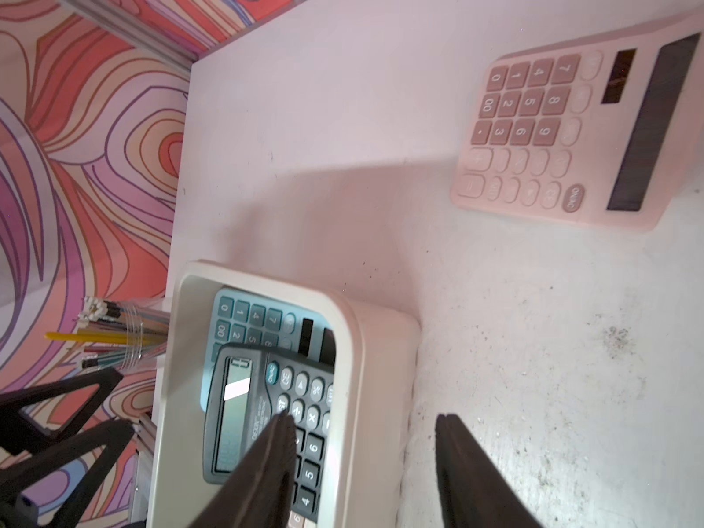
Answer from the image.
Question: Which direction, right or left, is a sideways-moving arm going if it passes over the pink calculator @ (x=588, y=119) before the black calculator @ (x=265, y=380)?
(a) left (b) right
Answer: a

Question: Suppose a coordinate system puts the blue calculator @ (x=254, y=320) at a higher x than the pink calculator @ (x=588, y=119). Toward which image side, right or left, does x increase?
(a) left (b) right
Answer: a

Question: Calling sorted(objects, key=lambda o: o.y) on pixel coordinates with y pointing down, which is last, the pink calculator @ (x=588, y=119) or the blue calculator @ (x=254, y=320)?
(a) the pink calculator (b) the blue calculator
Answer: b

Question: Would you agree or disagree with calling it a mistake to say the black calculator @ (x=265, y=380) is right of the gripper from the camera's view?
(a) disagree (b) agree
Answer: b

